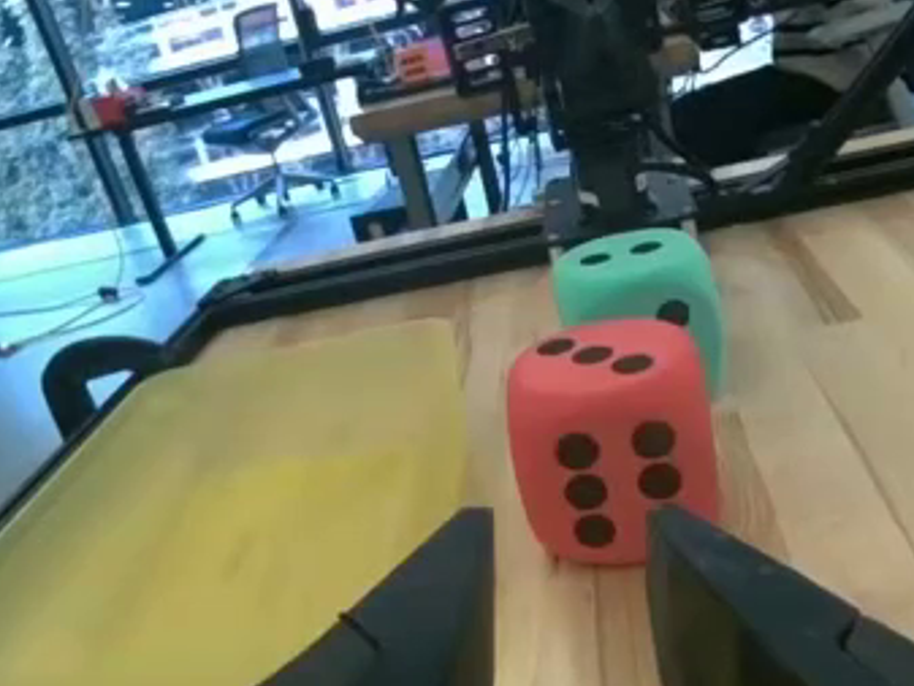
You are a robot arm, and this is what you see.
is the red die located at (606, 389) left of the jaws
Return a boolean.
false
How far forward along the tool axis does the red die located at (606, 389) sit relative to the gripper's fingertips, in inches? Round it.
It's 9 in.
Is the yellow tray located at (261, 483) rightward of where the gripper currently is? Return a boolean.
false
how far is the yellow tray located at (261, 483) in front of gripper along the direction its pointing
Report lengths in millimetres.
Something like 356 mm.
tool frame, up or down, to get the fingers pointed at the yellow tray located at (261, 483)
Go down.
